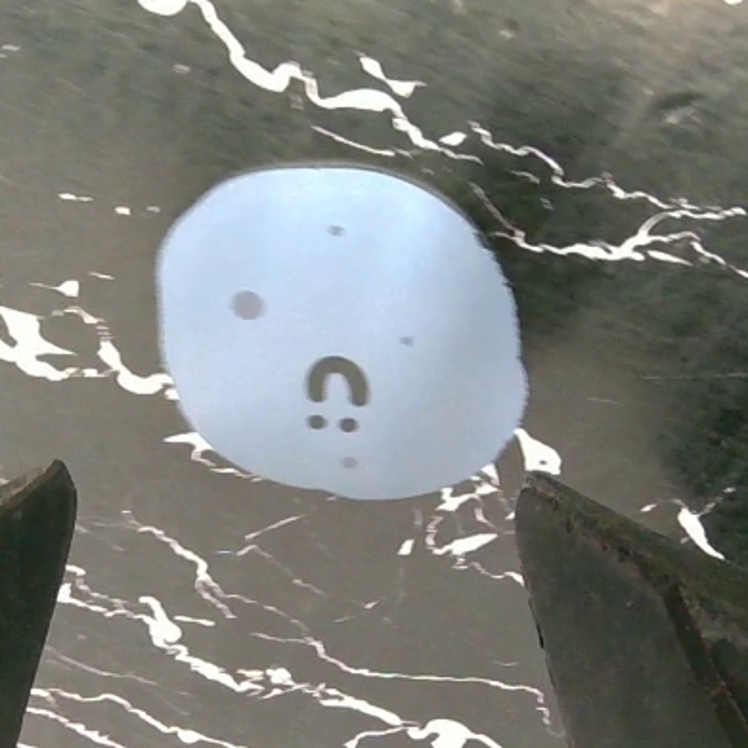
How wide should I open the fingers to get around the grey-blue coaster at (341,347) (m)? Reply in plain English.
The grey-blue coaster at (341,347): about 0.081 m.

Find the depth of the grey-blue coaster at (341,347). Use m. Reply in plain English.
It's roughly 0.171 m from the lens.

